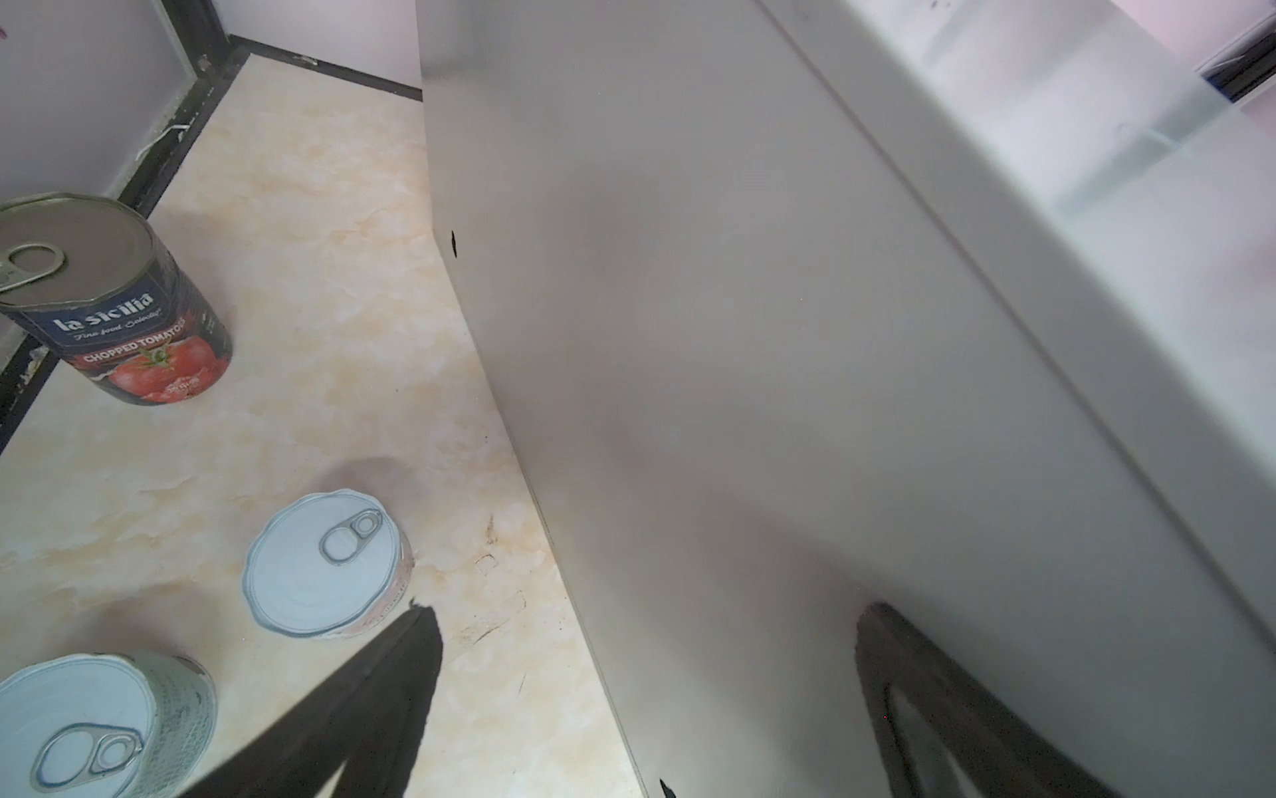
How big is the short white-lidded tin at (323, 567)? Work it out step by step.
Physical size ≈ 7.9 cm
Endpoints: (288, 505), (360, 632)
Size in pixels = √((360 − 288)² + (632 − 505)²) = 146 px
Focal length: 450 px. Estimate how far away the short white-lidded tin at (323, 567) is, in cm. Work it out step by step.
Depth = focal length × physical size ÷ size in pixels = 450 × 7.9 ÷ 146 = 24.3 cm
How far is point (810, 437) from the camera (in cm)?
9.5
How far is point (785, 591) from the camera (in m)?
0.116
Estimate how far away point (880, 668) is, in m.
0.088
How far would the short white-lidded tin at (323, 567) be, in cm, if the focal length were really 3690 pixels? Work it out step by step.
Depth = focal length × physical size ÷ size in pixels = 3690 × 7.9 ÷ 146 = 199.7 cm
